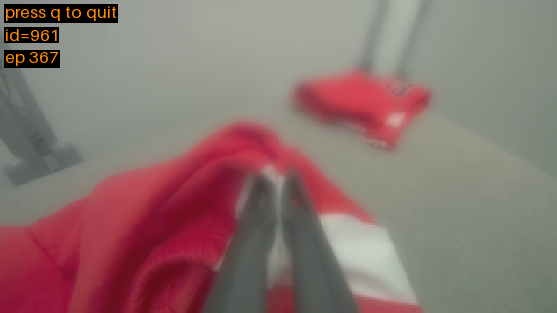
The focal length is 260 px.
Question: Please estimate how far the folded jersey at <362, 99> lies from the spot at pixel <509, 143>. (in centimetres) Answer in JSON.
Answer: {"result_cm": 68.4}

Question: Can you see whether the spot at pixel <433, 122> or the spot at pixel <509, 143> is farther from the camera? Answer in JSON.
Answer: {"result": "spot at pixel <509, 143>"}

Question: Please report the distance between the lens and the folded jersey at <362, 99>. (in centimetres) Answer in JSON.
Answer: {"result_cm": 37.8}

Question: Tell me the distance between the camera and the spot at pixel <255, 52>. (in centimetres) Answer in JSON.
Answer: {"result_cm": 64.9}

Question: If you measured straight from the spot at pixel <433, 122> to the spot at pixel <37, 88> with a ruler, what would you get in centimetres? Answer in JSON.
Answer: {"result_cm": 65.7}

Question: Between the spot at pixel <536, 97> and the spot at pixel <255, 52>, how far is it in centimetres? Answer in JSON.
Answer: {"result_cm": 76.7}

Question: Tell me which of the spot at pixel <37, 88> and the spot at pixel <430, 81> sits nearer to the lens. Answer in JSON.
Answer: {"result": "spot at pixel <37, 88>"}

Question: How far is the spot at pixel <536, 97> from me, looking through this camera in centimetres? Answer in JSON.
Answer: {"result_cm": 65.3}

